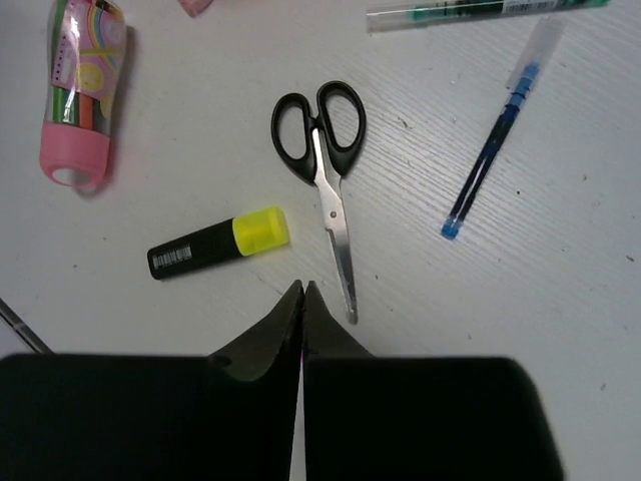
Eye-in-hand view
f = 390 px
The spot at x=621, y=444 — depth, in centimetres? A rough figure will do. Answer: ~22 centimetres.
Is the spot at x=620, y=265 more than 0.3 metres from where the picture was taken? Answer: No.
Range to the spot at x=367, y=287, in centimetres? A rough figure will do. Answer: ~25 centimetres.
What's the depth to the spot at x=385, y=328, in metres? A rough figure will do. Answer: ~0.25 metres.
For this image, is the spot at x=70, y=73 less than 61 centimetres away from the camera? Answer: Yes.
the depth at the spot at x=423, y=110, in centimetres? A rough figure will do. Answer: ~25 centimetres.
